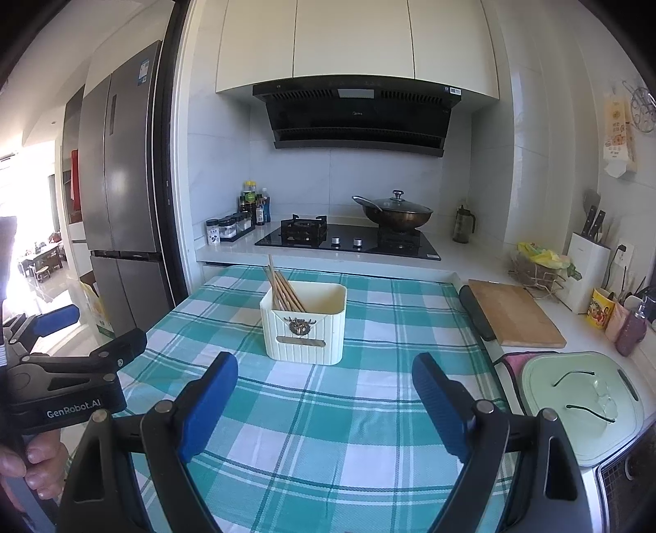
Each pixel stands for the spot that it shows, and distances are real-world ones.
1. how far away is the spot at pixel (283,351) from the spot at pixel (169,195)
77.7 cm
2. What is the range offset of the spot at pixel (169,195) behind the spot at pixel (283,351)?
31.5 cm
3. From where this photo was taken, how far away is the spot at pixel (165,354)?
48.5 cm
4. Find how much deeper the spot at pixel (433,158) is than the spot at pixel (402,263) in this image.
28.7 cm
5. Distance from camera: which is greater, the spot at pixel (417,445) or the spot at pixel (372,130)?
the spot at pixel (372,130)
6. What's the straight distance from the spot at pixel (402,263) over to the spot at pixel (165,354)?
78.6 cm
